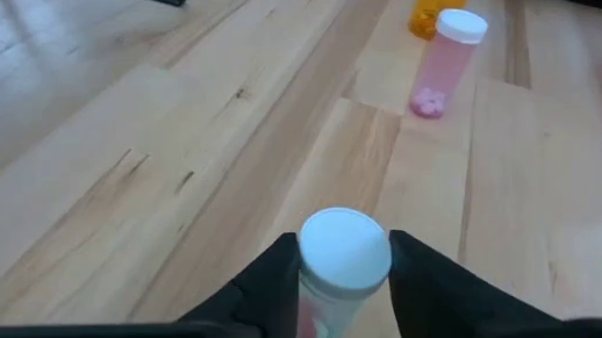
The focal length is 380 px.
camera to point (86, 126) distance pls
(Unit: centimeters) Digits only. 21
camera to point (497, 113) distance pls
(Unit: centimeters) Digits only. 26
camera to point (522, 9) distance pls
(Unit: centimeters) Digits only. 39
